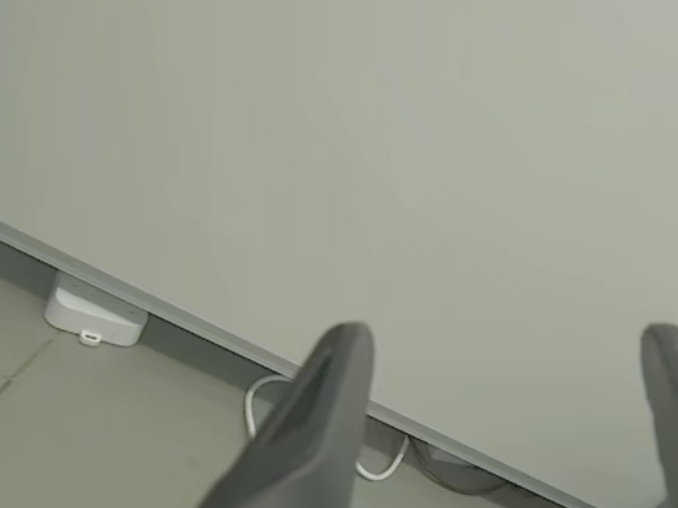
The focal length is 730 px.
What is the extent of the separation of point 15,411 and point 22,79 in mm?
297

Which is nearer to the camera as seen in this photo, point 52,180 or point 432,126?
point 432,126

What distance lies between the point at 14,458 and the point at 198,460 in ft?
0.526

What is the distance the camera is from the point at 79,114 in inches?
28.90

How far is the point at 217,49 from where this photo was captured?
681 millimetres

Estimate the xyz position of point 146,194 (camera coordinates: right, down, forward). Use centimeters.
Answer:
(-17.5, -5.6, 76.2)

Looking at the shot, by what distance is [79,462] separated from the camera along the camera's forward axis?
0.718 meters

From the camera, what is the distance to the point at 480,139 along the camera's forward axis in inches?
26.51

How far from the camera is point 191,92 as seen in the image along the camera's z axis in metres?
0.704

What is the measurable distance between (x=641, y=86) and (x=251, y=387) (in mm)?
548

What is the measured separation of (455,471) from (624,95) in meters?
0.523

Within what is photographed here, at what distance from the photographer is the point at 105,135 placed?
739 millimetres

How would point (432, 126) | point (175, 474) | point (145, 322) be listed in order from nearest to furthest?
point (432, 126) → point (175, 474) → point (145, 322)

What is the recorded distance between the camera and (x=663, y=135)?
0.637 meters

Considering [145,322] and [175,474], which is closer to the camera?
[175,474]

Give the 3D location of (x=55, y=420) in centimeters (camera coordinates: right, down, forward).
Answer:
(-25.4, 15.5, 74.4)

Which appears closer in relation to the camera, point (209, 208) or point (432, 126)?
point (432, 126)

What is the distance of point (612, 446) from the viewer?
0.821 m

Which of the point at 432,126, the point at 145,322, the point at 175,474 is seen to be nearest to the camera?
the point at 432,126

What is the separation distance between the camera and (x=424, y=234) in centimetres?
73.0

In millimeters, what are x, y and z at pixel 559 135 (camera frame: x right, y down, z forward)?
(204, -113, 657)

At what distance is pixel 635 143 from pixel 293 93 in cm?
31.8

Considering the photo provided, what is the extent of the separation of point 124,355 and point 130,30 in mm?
342
